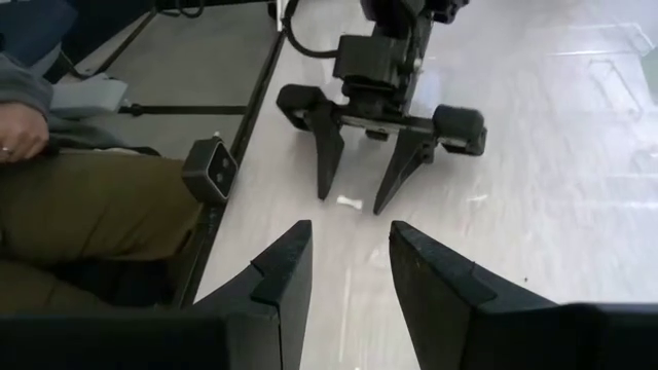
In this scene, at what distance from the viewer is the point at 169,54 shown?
2.17 meters

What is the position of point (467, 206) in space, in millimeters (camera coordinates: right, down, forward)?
(122, 21, 289)

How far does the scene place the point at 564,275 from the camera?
243 millimetres

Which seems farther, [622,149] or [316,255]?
[622,149]

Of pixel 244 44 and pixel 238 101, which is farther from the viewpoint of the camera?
pixel 244 44

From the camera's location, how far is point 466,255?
262 mm

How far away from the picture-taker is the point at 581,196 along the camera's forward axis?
0.28 m

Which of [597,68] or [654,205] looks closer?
[654,205]

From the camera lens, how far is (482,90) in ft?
1.24

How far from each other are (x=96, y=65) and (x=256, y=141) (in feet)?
8.01

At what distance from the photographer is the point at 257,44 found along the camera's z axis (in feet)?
6.90

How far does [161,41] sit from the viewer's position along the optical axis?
2.30 meters

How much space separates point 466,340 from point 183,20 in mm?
2923

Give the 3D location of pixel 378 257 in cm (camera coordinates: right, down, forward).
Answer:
(4.2, 6.1, 27.0)

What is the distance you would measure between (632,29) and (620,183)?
0.877 ft

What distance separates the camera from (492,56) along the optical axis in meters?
0.42

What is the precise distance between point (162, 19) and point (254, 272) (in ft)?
9.95
